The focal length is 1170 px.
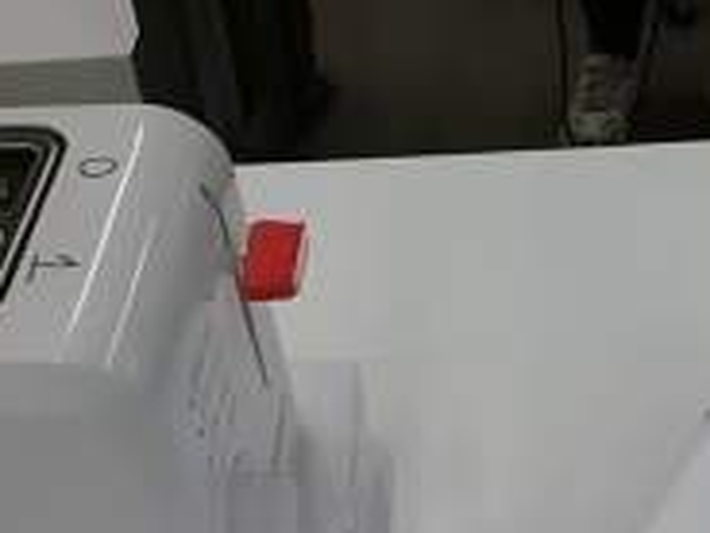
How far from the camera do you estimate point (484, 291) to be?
26.16 inches

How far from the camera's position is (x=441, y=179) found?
74.5 cm

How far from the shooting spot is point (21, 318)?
34.2cm

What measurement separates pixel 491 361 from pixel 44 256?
1.037 ft

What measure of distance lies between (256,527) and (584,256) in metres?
0.331

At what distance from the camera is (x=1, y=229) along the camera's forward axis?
37.4 centimetres

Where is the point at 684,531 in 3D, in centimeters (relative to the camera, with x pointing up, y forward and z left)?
(-9.1, 41.0, -11.3)

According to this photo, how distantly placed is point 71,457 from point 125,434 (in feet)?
0.061

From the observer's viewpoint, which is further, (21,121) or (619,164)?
(619,164)

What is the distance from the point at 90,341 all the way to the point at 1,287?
0.040 m

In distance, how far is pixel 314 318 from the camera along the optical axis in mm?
660

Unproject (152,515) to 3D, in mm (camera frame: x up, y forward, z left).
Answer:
(-78, 360, 63)

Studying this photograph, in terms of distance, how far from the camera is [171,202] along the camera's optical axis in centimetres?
38.8

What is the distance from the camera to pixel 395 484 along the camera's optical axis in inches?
22.31

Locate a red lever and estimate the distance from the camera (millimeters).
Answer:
(275,260), 420 millimeters

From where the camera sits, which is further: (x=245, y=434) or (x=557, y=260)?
(x=557, y=260)

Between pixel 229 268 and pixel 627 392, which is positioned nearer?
pixel 229 268

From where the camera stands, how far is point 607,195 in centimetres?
71.9
